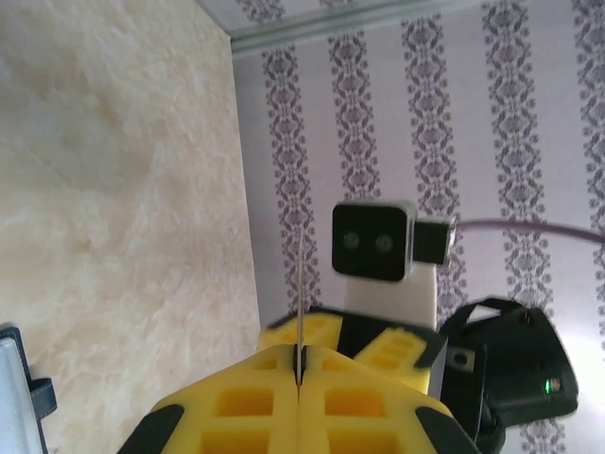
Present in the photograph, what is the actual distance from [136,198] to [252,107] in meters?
0.422

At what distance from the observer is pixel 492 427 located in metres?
0.246

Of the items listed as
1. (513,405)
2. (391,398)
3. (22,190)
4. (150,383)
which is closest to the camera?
(391,398)

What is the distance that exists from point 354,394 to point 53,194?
29.7 centimetres

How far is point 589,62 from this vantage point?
1.918 feet

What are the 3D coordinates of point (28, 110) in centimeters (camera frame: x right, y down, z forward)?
(-19.7, -8.8, 27.0)

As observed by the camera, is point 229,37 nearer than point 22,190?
No

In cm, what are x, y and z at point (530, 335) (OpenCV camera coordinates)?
(14.2, 6.3, 22.2)

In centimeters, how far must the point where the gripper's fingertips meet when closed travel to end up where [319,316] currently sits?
9.1

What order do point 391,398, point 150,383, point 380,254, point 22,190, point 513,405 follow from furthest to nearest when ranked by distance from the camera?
point 150,383 → point 22,190 → point 513,405 → point 380,254 → point 391,398

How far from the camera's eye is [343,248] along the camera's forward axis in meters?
0.203

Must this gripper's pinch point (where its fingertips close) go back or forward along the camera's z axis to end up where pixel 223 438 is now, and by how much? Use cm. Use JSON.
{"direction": "back", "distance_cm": 3.6}

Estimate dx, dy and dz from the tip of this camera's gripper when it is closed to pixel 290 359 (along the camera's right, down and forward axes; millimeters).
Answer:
(-2, -6, -12)

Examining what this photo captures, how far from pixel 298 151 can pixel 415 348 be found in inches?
23.86

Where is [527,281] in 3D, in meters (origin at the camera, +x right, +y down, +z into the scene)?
(0.389, 0.086, 0.621)

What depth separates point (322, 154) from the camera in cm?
70.7

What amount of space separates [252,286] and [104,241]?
1.187 ft

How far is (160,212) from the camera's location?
417 mm

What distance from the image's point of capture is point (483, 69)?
0.632 m

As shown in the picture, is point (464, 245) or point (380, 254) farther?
point (464, 245)

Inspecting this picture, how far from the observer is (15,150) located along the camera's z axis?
0.258 m

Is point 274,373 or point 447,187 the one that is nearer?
point 274,373

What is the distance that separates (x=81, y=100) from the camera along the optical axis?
320 mm

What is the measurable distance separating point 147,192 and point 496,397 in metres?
0.361

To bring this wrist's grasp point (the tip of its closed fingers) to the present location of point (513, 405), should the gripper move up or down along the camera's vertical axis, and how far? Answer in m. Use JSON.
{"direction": "down", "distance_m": 0.074}

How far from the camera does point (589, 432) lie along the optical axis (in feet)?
1.992

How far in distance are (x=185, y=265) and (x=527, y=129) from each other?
58.5 cm
